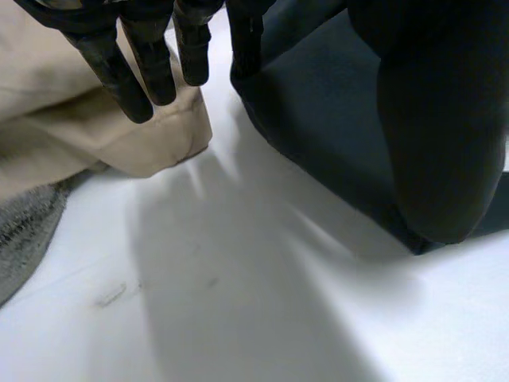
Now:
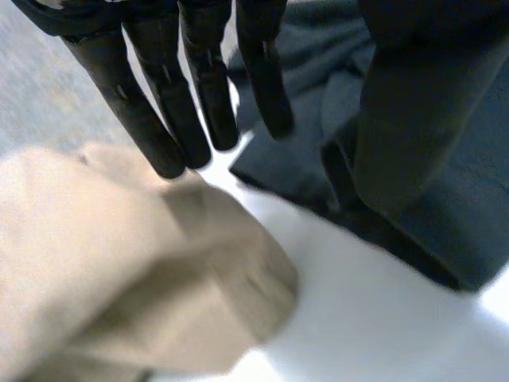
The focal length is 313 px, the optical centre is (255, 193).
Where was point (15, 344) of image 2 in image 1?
[7, 87]
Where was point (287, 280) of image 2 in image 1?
[204, 129]
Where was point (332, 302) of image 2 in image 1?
[229, 149]
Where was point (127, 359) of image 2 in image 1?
[77, 143]
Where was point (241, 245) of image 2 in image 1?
[179, 88]
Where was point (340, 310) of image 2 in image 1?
[232, 152]
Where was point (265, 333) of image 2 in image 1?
[178, 157]
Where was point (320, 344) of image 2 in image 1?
[212, 167]
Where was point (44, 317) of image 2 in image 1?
[32, 77]
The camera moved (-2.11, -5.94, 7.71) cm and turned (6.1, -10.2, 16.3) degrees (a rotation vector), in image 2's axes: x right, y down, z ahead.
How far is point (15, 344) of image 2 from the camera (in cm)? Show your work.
Match in image 1: (7, 87)
Lens distortion: small
With the camera's turn undone = (7, 87) rotated by (-6.1, 10.2, -16.3) degrees = (78, 189)
Shift in y = 189 - 344 = -155 px
Pixels from centre = 189 - 193 = -4 px
Depth = (focal length · move down - pixels from centre · move ahead) / shift = (313 · (-5.94) - (-4) · 7.71) / (-155) = (-1859.22 - (-30.84)) / (-155) = -1828.38 / (-155) = 11.8 cm
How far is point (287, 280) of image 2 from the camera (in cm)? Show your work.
Match in image 1: (204, 129)
Lens distortion: small
With the camera's turn undone = (204, 129) rotated by (-6.1, 10.2, -16.3) degrees = (249, 172)
Shift in y = 172 - 280 = -108 px
Pixels from centre = 172 - 193 = -21 px
Depth = (focal length · move down - pixels from centre · move ahead) / shift = (313 · (-5.94) - (-21) · 7.71) / (-108) = (-1859.22 - (-161.91)) / (-108) = -1697.31 / (-108) = 15.7 cm
